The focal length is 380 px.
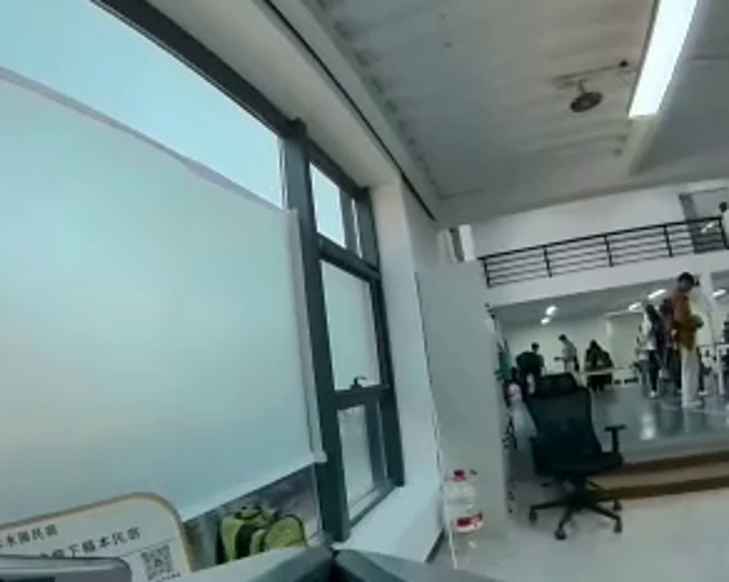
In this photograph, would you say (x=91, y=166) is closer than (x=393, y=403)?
Yes

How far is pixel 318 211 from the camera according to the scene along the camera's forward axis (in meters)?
2.317

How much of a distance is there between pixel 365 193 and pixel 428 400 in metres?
1.585

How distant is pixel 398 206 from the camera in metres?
2.737

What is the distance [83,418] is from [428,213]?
3.293 meters

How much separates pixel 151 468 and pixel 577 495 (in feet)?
8.176

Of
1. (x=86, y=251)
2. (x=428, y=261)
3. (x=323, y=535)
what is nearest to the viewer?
(x=86, y=251)

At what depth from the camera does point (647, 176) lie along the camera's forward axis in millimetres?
3064

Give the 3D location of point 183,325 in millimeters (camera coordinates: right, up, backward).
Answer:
(-585, -99, -1141)

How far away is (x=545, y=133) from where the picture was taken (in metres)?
2.804

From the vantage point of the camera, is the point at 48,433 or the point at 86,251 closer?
the point at 48,433

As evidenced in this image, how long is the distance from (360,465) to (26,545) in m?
2.136

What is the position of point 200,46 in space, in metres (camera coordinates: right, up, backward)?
(-0.679, 1.089, -1.468)

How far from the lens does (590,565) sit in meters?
1.459

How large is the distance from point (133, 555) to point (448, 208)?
3.859 metres

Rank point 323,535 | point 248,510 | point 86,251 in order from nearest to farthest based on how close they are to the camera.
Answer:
point 86,251
point 248,510
point 323,535

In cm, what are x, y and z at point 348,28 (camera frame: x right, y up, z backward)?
(-6.6, 134.6, -180.4)

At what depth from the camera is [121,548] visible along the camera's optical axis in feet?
0.515

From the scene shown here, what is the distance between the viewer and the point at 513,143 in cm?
292.8

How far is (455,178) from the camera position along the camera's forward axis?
3.410 m

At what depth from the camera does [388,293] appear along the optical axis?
103.00 inches

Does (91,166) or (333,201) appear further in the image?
(333,201)

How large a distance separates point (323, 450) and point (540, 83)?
255.1cm
